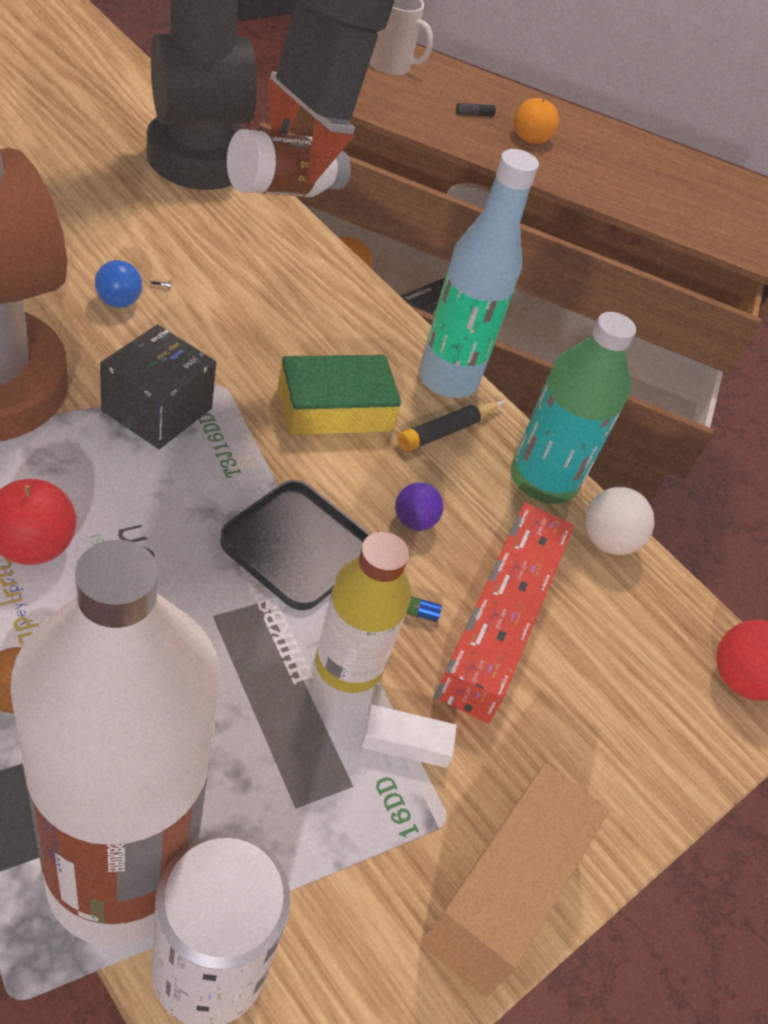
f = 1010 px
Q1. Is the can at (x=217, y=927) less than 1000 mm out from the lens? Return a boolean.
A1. True

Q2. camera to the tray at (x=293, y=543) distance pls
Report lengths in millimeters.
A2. 793 mm.

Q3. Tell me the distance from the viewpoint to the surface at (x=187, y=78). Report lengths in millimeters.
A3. 990 mm.

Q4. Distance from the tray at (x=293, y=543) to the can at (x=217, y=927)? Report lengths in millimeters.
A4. 354 mm.

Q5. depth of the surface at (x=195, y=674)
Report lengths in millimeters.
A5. 423 mm.

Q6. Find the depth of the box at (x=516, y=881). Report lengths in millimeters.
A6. 591 mm.

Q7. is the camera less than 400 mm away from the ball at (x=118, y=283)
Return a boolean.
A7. False

